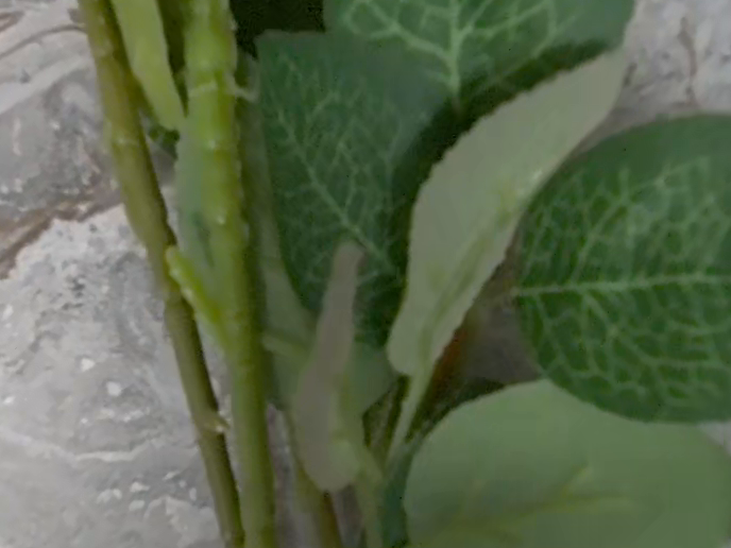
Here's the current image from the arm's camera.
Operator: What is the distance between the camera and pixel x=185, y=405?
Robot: 122 mm
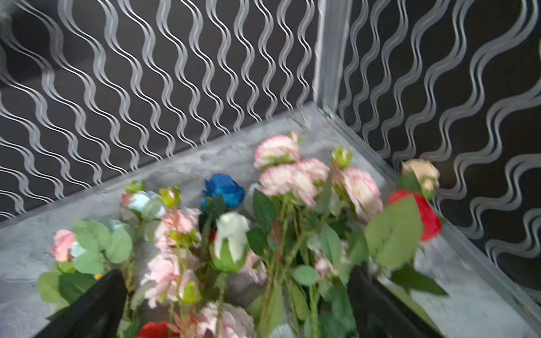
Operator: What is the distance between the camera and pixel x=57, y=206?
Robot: 410 mm
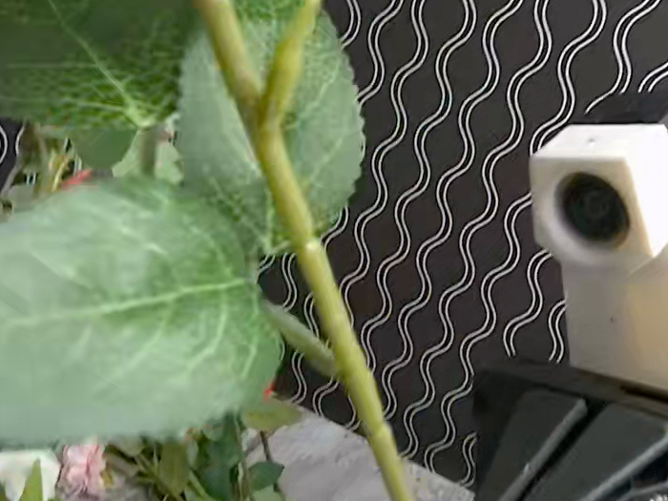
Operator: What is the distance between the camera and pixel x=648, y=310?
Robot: 164 mm
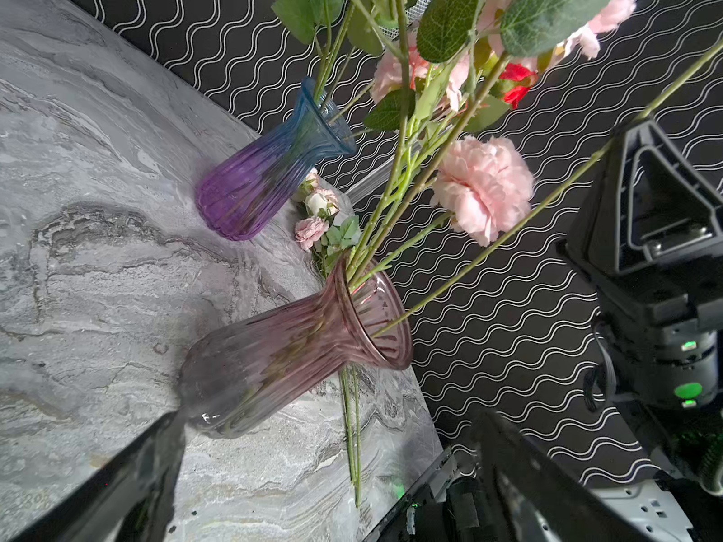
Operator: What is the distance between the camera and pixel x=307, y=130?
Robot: 337 mm
